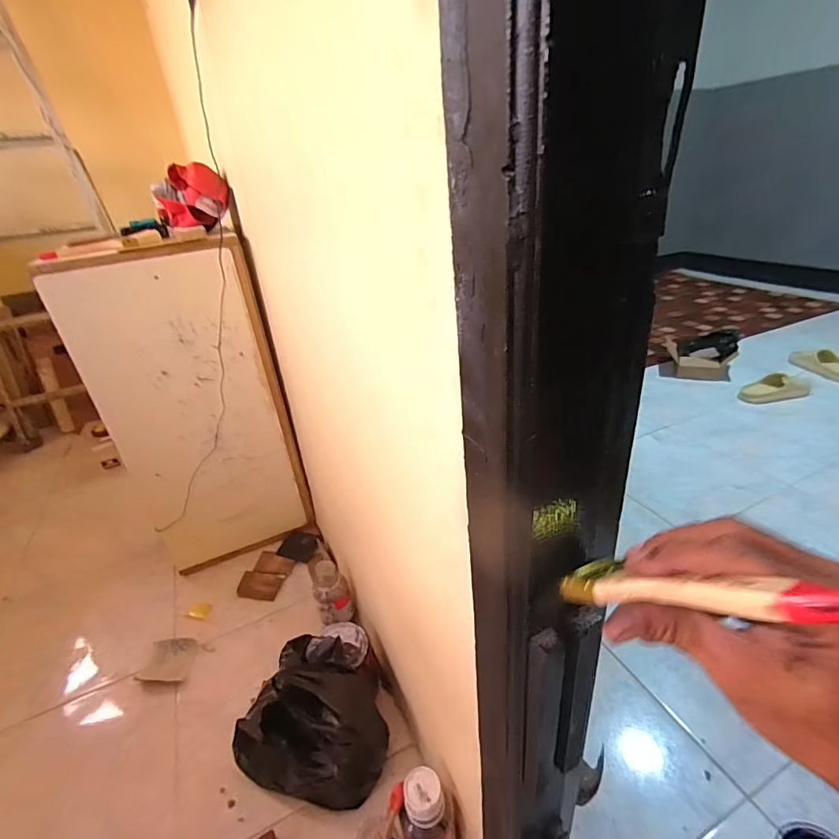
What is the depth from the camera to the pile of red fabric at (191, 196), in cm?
95.6
